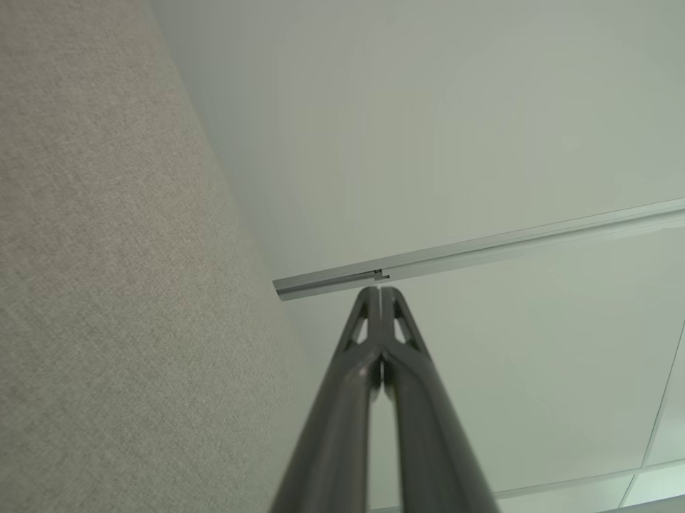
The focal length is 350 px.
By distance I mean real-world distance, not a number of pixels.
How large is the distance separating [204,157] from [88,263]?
0.168m

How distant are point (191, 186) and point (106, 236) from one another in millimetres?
103

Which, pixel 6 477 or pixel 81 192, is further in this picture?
pixel 81 192

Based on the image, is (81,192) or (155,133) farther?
(155,133)

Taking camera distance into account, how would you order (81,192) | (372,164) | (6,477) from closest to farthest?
(6,477)
(81,192)
(372,164)

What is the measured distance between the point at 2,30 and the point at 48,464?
198 mm

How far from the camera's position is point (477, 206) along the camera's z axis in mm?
543

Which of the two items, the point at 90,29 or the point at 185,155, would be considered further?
the point at 185,155

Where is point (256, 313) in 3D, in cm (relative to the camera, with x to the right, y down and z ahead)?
(-8.4, 5.7, 36.3)

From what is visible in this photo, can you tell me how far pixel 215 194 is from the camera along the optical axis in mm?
339

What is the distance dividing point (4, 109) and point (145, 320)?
0.125 m

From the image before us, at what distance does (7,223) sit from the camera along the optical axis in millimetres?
160

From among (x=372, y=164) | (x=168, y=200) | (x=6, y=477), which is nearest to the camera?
(x=6, y=477)

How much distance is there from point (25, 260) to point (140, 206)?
8.2 centimetres

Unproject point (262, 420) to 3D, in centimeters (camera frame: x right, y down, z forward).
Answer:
(-7.1, 14.8, 32.9)

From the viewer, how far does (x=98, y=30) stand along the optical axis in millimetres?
233

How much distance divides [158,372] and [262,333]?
0.476 ft

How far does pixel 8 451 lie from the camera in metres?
0.146

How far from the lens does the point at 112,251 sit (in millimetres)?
211

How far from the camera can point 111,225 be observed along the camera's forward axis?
0.213 m

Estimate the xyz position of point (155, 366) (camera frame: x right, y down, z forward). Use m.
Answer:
(-0.110, 0.066, 0.224)

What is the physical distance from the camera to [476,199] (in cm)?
54.1

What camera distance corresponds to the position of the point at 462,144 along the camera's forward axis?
516 millimetres
